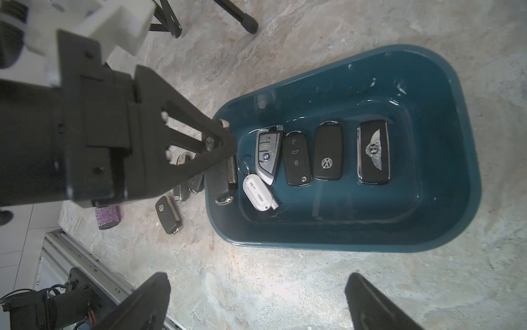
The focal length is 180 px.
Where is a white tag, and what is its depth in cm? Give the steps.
Pixel: (258, 192)
Edge pixels: (247, 175), (268, 209)
Apparent size = sqrt((268 - 247)**2 + (209 - 175)**2) = 40 px
Physical size ~ 5.4 cm
Depth = focal length * physical size / apparent size = 180 * 5.4 / 40 = 24.3 cm
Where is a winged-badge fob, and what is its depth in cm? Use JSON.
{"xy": [373, 151], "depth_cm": 19.8}
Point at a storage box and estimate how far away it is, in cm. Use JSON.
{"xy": [470, 171], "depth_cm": 13.0}
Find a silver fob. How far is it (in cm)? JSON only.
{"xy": [268, 154], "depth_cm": 25.9}
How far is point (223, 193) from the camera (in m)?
0.156
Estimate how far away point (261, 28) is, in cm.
30.9
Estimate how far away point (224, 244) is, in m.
0.296
